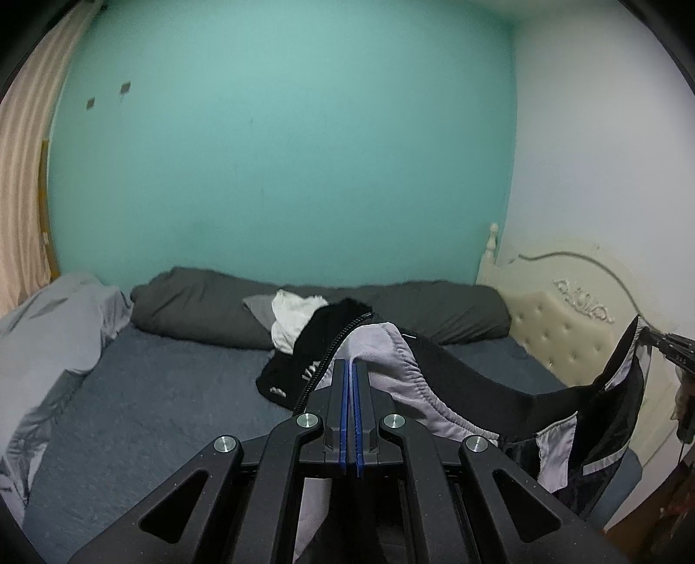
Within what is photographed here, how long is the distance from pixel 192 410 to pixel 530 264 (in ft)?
5.215

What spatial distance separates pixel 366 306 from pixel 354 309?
7.9 centimetres

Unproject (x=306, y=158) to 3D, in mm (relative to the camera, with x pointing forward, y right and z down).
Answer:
(1113, -195, -632)

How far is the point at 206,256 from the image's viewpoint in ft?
3.864

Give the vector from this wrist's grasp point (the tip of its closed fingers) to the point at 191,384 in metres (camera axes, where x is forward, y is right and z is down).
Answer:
(0.629, -0.536, 0.270)

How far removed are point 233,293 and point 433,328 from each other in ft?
2.936

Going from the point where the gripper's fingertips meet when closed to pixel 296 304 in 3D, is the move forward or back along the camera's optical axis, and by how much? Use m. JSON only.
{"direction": "forward", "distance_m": 0.881}

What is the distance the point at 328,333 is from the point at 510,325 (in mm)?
1007

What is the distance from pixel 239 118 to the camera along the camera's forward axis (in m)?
0.960

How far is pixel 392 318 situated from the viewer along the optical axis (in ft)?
3.833

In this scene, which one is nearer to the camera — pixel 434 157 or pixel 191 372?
pixel 191 372

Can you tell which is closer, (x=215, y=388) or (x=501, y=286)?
(x=215, y=388)

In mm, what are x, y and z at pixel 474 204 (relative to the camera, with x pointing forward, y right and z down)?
(1364, 721, -522)

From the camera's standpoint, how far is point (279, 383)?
0.808 meters

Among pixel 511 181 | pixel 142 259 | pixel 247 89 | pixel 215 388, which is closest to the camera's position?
pixel 215 388

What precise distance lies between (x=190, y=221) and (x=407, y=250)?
112.4cm

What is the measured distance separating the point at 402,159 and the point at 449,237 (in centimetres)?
51.4

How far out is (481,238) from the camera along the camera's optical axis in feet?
4.780

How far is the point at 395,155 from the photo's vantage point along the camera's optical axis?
118.5 centimetres

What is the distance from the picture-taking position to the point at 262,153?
1.058m

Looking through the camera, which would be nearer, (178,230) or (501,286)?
(178,230)

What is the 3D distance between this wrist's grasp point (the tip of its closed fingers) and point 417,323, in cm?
108.8

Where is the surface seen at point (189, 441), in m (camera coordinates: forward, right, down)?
(0.564, -0.443, 0.405)

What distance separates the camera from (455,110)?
44.36 inches

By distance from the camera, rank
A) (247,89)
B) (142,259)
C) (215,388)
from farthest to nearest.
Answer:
1. (142,259)
2. (247,89)
3. (215,388)

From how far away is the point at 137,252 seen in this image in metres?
1.065

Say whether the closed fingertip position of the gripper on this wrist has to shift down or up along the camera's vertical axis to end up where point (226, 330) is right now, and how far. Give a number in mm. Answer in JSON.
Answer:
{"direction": "down", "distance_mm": 103}
